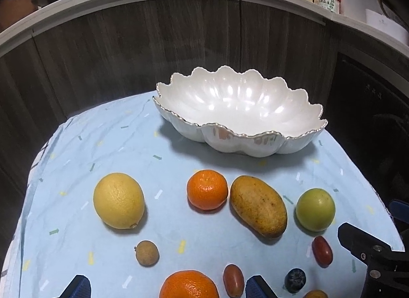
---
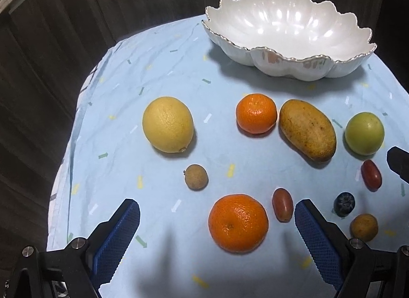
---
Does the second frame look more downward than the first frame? Yes.
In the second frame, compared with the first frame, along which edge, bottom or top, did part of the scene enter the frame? Bottom.
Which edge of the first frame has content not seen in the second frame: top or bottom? Top.
